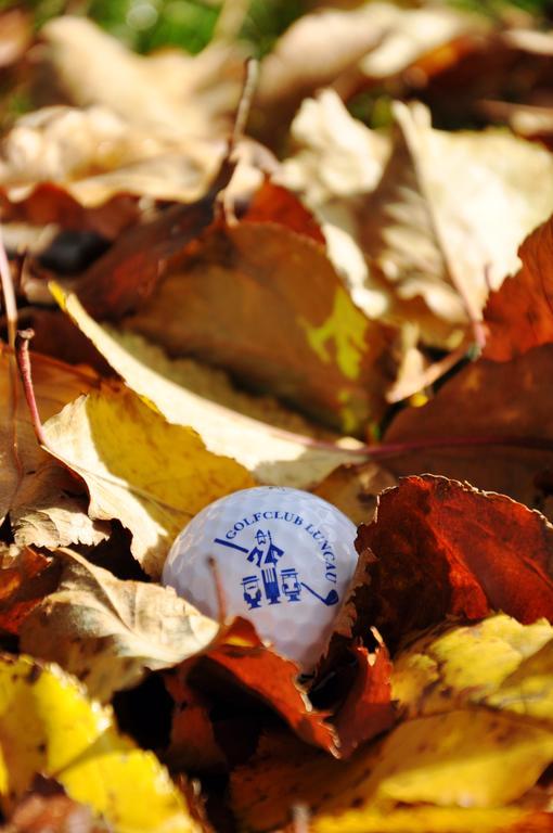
- Estimate the true distance between the thin twig at (28, 382) and the white golf ball at (268, 566).
[A] 1.7 centimetres
[B] 6.8 centimetres
[C] 3.4 centimetres
[D] 0.9 centimetres
- [B]
- Point (229, 547) is how far from the camera?
[A] 37.7 centimetres
[B] 22.7 centimetres
- [A]
- From the camera, how far is the thin twig at (28, 382)?
[A] 78.7 centimetres
[B] 37.7 centimetres
- [B]
